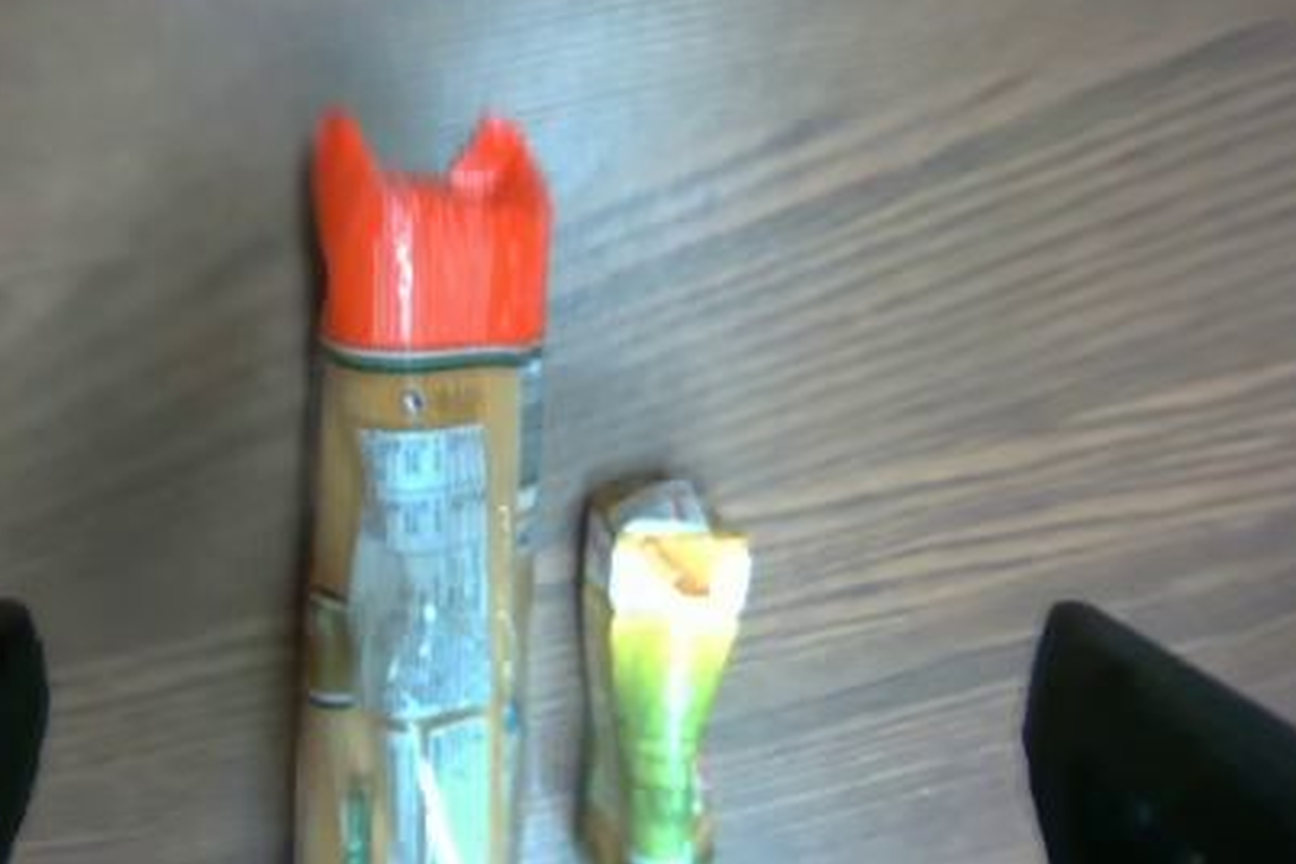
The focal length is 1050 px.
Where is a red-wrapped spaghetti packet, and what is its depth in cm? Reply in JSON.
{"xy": [433, 240], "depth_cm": 28.8}
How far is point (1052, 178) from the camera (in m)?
0.356
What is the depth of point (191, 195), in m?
0.327
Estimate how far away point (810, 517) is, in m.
0.353
